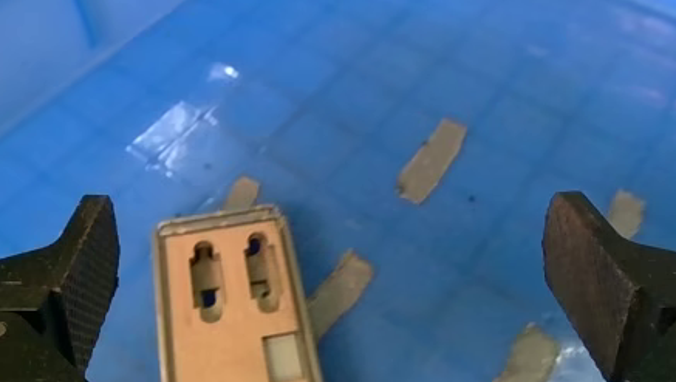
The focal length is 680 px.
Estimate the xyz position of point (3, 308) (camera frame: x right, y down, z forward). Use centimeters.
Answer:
(-5.5, 1.9, 10.7)

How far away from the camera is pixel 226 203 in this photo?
0.897 ft

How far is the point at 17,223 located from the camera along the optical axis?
266mm

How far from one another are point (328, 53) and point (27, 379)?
0.861 ft

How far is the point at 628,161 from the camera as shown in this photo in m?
0.289

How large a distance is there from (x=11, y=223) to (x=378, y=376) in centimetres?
15.9

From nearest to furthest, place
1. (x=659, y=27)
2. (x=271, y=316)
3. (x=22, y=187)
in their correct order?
(x=271, y=316)
(x=22, y=187)
(x=659, y=27)

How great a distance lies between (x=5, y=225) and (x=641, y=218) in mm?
253

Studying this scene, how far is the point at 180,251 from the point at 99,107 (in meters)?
0.107

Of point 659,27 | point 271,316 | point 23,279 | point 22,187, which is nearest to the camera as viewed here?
point 23,279

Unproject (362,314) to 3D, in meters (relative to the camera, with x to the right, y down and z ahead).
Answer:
(0.008, 0.044, 0.243)

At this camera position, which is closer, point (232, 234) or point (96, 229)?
point (96, 229)

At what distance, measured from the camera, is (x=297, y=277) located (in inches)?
9.21

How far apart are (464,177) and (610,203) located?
5.7 centimetres

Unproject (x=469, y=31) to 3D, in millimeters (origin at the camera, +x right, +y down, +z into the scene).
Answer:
(65, -80, 342)

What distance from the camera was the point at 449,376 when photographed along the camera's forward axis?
229mm

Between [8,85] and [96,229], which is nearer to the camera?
[96,229]

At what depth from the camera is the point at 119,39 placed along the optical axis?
0.329 metres

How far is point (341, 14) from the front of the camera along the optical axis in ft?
1.152

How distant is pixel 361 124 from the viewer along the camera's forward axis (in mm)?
302

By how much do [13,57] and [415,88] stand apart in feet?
0.596

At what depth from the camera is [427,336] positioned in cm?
23.8
